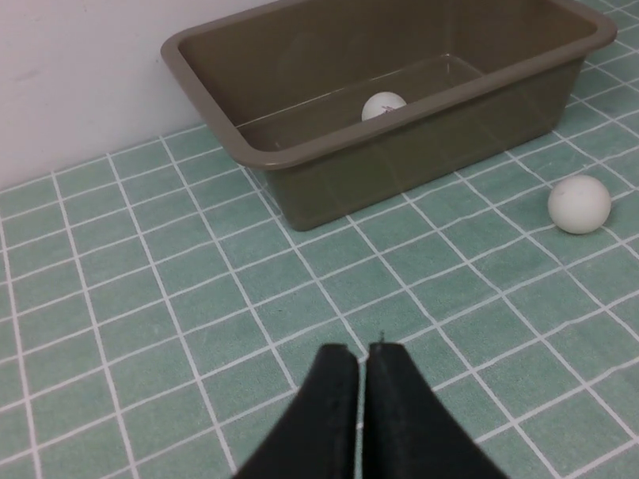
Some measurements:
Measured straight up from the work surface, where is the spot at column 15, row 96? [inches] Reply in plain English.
Its height is 2.9 inches.
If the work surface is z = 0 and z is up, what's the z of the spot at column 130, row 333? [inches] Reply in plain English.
It's 0.0 inches up.
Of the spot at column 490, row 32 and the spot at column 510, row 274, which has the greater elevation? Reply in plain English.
It's the spot at column 490, row 32.
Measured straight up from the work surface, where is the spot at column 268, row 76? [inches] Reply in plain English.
It's 1.5 inches up.
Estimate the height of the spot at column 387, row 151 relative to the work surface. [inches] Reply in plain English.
It's 2.2 inches up.
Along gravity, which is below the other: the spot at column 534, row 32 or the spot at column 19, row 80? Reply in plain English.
The spot at column 534, row 32 is lower.
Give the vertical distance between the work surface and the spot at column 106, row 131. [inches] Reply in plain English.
Its height is 0.7 inches.
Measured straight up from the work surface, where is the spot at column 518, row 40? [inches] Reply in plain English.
Its height is 1.9 inches.
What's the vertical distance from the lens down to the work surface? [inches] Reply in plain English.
It's 13.6 inches up.
